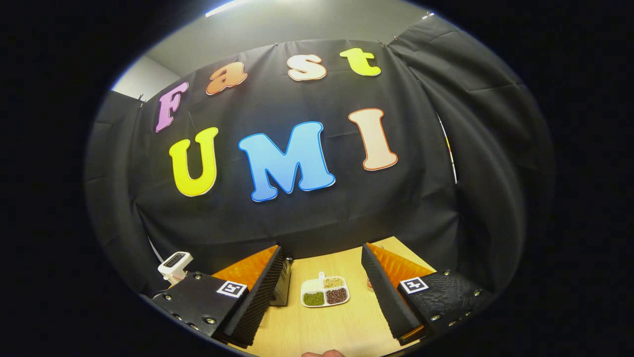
Question: What's the camera's distance to point (368,153), in inches? Leave out the unit.
Answer: 24.8

Question: farther from camera: point (362,239) or point (275,117)?
Answer: point (362,239)

Question: What is the depth value of point (334,148), in inches? Leave out the unit.
Answer: 24.2

Question: What distance separates point (364,125) from the camera, in inches? Leave out the unit.
Answer: 24.2

Question: Where along the depth axis is point (432,206), counting from the camera, in inches? Leave out the unit.
Answer: 25.5

Question: Depth estimate for point (389,233), please. Give it in inches. Leave out the unit.
Answer: 26.8

